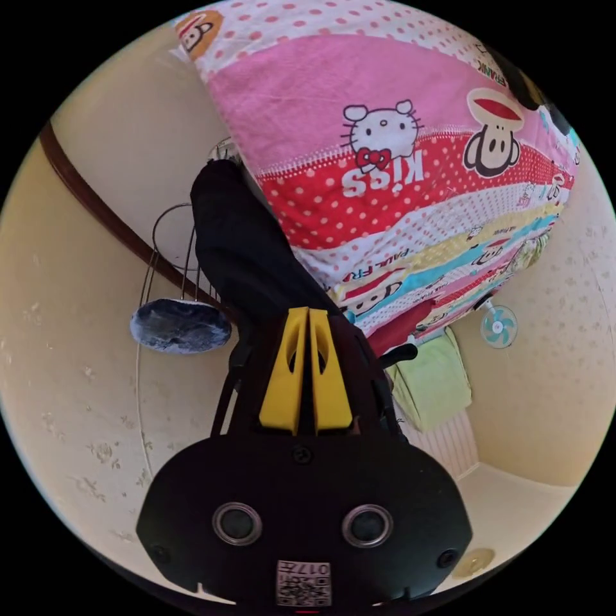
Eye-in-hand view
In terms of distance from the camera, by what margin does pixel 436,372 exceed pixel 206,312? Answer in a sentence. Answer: Behind pixel 206,312, at a greater camera distance, sits pixel 436,372, by 1.565m.
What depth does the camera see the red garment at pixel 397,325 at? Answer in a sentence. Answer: From where the picture was taken, the red garment at pixel 397,325 is about 0.662m away.
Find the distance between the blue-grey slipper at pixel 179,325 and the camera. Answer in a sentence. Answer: Looking through the camera, the blue-grey slipper at pixel 179,325 is about 0.439m away.
